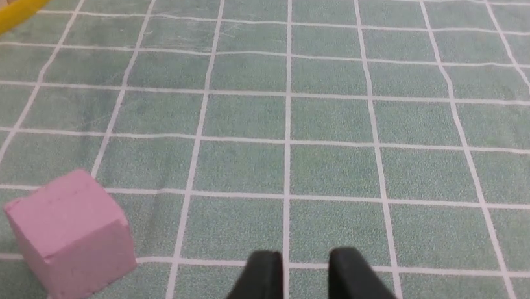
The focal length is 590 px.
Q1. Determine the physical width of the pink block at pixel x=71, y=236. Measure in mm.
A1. approximately 43 mm

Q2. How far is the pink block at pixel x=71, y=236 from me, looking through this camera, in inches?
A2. approximately 8.7 in

